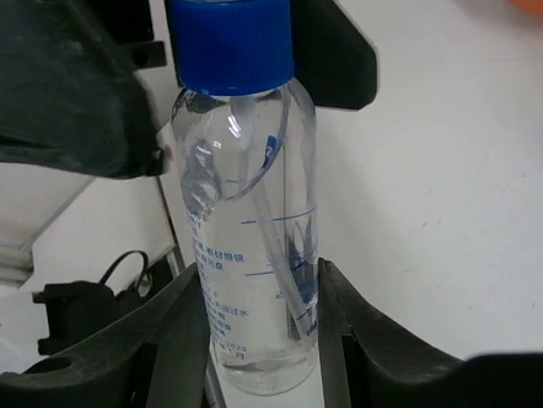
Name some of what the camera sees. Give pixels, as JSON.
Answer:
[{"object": "clear blue-capped tube", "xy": [251, 218]}]

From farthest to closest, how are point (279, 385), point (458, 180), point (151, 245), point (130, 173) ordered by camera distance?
point (151, 245), point (458, 180), point (279, 385), point (130, 173)

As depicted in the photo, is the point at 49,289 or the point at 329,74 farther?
the point at 49,289

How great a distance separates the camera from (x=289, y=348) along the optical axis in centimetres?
12.1

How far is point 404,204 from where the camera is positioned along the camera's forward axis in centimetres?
39.7

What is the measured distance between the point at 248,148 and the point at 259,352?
0.176 ft

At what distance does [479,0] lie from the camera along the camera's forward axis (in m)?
0.41

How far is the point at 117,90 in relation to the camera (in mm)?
70

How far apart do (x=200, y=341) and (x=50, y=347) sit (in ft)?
1.04

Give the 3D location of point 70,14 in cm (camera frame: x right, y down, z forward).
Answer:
(-3.0, -2.9, 7.4)

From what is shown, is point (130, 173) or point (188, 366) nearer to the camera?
point (130, 173)

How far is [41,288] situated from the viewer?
71.5cm

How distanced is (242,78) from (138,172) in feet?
0.09

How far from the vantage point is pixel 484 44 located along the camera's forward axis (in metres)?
0.39

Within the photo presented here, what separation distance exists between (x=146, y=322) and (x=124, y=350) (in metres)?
0.01

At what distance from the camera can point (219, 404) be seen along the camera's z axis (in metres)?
0.46

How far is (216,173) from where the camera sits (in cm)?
9.6

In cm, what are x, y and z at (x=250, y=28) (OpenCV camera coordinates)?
(-0.4, -3.1, 8.5)
